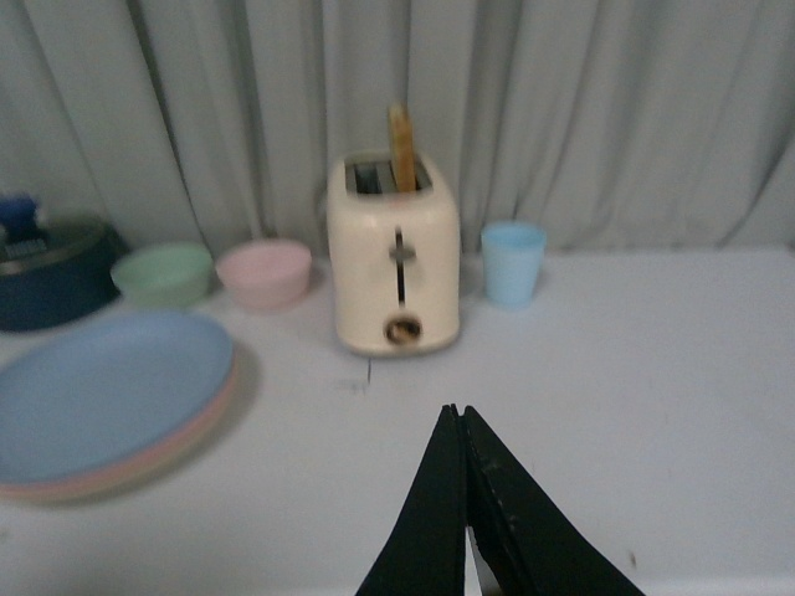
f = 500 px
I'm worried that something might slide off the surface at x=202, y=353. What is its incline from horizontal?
36°
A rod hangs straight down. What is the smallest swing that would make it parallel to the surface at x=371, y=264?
5°
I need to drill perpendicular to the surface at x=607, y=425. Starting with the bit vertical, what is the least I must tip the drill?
0°
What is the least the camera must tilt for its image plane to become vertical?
32°
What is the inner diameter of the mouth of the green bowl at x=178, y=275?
110mm
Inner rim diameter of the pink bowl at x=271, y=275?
113mm
